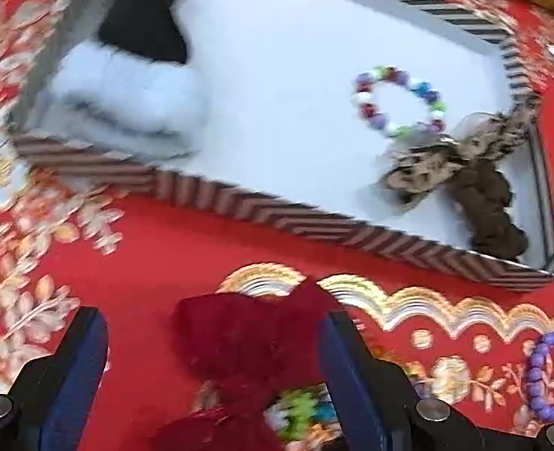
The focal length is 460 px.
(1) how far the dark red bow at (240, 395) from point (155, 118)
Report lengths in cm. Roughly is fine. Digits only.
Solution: 14
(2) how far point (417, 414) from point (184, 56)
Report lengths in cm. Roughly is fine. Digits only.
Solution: 22
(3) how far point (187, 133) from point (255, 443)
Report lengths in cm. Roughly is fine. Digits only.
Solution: 15
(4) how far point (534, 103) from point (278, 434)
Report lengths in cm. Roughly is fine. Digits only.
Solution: 26
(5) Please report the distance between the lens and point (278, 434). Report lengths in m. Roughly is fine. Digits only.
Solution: 0.20
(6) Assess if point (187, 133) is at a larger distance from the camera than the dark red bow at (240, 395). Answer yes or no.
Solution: Yes
